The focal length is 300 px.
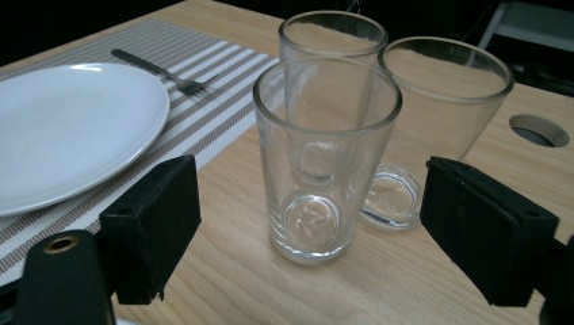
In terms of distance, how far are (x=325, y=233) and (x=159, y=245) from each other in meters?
0.105

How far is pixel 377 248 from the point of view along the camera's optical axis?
0.634 feet

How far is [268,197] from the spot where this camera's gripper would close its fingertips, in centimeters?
5.2

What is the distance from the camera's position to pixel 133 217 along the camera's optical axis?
0.205 ft

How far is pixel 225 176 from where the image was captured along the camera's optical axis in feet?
0.773

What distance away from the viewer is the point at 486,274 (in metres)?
0.073

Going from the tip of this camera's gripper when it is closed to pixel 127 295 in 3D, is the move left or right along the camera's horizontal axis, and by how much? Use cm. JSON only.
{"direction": "left", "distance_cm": 4.6}

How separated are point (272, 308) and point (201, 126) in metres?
0.177

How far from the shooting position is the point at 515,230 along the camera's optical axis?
0.210 feet

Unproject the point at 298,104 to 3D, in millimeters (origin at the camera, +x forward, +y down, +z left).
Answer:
(166, -32, -7)

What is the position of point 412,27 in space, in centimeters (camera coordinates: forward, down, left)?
(152.3, -70.2, -65.6)

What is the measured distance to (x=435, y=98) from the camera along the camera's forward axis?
0.408ft

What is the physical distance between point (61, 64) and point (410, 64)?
0.405 metres

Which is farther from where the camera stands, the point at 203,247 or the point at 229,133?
the point at 229,133

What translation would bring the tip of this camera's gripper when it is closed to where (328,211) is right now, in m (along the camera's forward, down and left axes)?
(0.033, 0.018, -0.012)

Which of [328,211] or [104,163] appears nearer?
[328,211]

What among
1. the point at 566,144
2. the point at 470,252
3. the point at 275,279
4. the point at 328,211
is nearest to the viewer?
the point at 470,252

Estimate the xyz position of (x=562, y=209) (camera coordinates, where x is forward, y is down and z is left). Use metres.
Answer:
(0.217, 0.035, -0.205)

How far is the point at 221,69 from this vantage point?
0.354 m

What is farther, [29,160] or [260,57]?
[260,57]

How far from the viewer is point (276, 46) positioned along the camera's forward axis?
0.398 meters

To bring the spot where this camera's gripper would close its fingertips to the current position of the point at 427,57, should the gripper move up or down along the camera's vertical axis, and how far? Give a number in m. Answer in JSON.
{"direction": "up", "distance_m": 0.066}

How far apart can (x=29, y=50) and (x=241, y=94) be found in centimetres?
101.3

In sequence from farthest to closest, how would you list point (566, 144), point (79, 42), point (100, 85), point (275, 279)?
point (79, 42) > point (100, 85) > point (566, 144) > point (275, 279)

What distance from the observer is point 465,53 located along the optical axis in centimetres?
15.6

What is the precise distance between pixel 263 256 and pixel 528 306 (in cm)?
15.7

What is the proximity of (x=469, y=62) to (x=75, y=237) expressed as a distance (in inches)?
7.24
